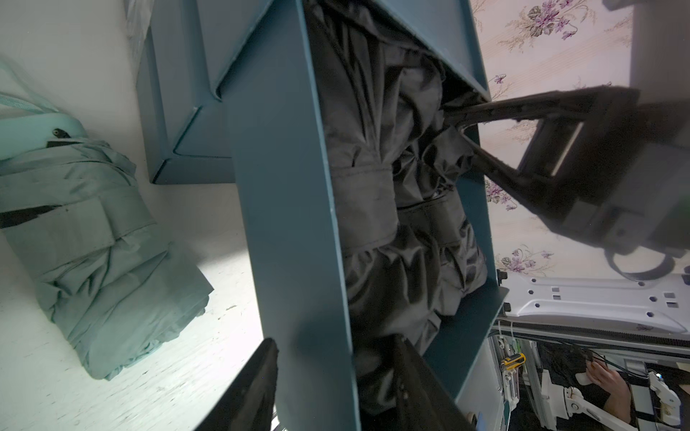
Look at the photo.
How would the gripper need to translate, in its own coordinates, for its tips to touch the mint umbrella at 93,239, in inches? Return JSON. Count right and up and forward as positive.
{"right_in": -5.9, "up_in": 0.3, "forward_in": 2.4}
